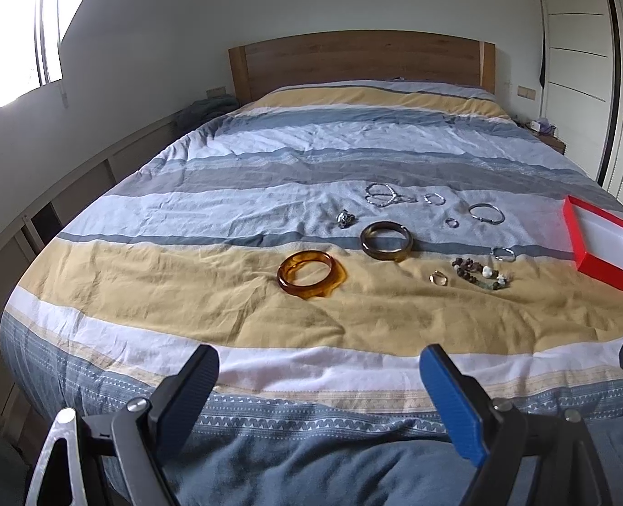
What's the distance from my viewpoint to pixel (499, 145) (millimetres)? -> 766
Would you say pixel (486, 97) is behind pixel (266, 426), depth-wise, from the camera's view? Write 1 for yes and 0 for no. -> 1
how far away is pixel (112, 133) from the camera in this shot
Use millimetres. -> 1232
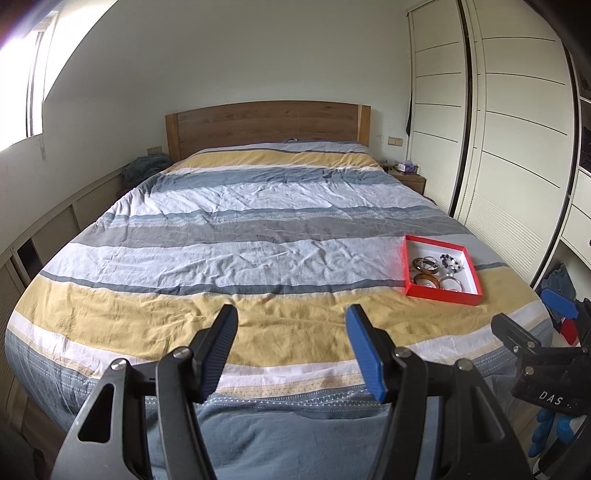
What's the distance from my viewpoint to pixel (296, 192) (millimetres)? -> 1015
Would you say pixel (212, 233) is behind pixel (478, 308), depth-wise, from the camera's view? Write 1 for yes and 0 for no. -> 1
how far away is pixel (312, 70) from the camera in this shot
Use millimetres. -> 1549
